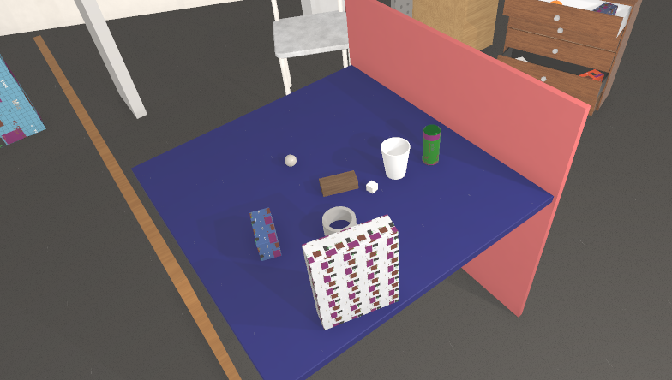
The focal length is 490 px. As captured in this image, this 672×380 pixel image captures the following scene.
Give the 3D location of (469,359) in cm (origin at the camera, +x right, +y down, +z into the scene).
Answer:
(49.9, 63.7, 185.3)

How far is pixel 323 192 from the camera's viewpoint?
1.544 meters

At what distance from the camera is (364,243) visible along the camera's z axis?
41.65 inches

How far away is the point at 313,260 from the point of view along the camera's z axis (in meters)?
1.038

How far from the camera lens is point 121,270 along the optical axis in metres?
2.310

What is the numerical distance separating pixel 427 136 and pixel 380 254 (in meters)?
0.556

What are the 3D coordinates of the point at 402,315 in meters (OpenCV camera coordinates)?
(0.270, 0.510, 2.009)

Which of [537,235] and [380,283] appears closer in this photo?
[380,283]

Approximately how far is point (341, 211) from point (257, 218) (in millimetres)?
245

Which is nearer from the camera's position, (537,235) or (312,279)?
(312,279)

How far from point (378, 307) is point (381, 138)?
0.679 metres

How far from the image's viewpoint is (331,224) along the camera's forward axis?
58.08 inches

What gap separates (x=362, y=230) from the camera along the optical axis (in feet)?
3.552

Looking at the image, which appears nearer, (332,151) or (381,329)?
(332,151)

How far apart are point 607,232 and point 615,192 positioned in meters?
0.271

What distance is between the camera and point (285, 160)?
1656 millimetres

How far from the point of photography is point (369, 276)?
3.763 ft

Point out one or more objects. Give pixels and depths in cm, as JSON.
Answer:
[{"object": "block", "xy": [339, 183], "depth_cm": 154.3}, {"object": "can", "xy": [431, 145], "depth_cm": 154.5}, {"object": "box", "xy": [265, 234], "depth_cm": 137.7}, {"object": "cup", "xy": [395, 163], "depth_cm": 151.9}]
